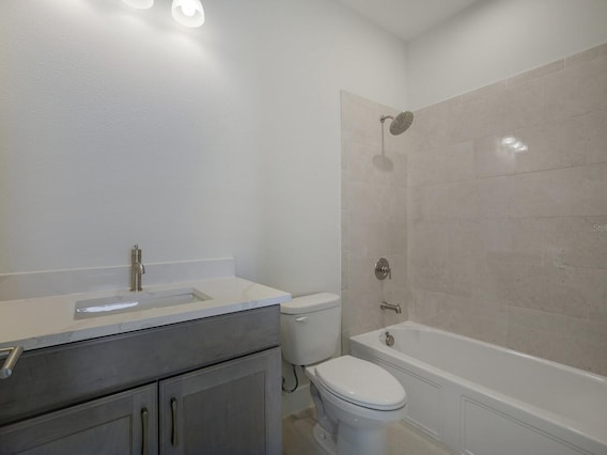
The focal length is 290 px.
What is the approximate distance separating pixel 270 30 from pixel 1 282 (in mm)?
1769

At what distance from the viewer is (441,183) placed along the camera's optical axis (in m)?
2.28

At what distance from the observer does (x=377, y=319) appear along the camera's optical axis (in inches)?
88.4

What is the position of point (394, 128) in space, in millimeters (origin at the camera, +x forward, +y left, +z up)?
(2099, -640, 698)

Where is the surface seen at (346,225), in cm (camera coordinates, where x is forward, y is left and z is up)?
(206, -30, 1)

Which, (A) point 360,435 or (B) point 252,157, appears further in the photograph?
(B) point 252,157

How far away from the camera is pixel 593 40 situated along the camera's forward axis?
5.45 ft

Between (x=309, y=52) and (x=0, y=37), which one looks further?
(x=309, y=52)

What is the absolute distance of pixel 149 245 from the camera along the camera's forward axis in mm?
1324

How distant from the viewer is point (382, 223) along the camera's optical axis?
2.28 m

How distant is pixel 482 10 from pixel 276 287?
234 centimetres

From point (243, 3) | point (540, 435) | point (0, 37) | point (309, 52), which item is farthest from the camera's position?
point (309, 52)

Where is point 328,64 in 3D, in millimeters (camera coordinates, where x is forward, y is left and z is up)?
(1984, -165, 1098)

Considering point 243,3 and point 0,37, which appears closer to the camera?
point 0,37

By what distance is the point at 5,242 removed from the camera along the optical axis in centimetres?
104

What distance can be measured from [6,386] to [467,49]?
292 centimetres

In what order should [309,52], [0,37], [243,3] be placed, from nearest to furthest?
[0,37] < [243,3] < [309,52]

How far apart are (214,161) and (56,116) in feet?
2.14

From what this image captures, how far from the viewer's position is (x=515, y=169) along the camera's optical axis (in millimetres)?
1920

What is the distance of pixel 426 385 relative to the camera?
1679mm

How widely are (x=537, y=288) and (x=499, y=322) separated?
316mm

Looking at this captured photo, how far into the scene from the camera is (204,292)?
1.22 m

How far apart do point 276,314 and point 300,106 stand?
1309mm
